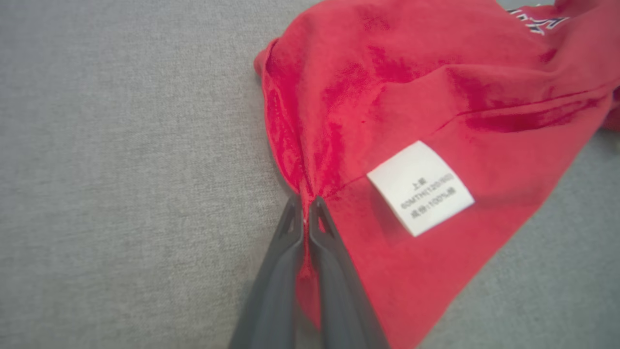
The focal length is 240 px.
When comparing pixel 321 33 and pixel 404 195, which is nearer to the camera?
pixel 404 195

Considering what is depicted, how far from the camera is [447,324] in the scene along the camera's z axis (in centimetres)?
11.6

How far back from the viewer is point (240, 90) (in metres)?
0.138

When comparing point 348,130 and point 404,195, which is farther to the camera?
point 348,130

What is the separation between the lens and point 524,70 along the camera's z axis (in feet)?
0.387

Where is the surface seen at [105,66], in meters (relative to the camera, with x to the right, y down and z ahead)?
(-0.118, -0.069, 0.131)

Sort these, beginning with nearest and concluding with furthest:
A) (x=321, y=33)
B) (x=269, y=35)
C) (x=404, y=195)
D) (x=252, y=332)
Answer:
1. (x=252, y=332)
2. (x=404, y=195)
3. (x=321, y=33)
4. (x=269, y=35)

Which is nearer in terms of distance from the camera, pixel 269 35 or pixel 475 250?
pixel 475 250

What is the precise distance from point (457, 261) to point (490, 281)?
0.129 ft

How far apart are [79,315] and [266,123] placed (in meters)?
0.112

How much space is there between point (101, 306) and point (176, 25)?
0.168 m

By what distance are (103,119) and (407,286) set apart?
168 millimetres

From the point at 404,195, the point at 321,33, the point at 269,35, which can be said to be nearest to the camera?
the point at 404,195

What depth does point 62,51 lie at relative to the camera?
0.130m

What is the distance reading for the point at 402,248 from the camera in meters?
0.106

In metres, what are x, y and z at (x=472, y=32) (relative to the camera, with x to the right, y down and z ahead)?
(0.095, -0.090, 0.133)

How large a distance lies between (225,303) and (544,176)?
0.531 ft

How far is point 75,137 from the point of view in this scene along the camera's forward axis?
111mm

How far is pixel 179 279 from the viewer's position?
97 millimetres

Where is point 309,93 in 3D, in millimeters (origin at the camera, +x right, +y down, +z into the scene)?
(0, -46, 117)

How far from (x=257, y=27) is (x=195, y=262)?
15.8cm

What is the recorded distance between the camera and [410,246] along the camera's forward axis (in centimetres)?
10.7

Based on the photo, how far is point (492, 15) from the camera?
13.7cm
